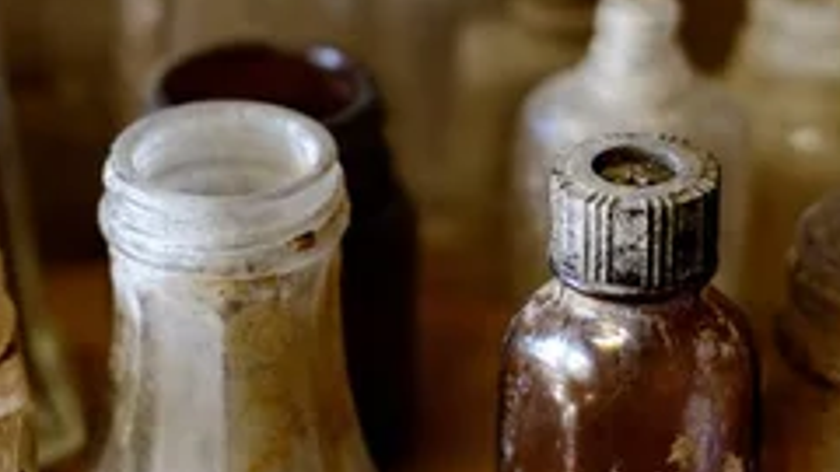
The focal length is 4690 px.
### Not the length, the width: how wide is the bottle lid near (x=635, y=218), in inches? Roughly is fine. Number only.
1

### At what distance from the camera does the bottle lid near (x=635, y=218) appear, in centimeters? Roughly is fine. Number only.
66

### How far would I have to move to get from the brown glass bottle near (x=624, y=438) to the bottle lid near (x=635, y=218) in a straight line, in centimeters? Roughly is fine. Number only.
4

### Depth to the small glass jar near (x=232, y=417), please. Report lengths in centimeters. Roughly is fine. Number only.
68

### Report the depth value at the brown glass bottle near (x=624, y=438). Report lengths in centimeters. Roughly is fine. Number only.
68

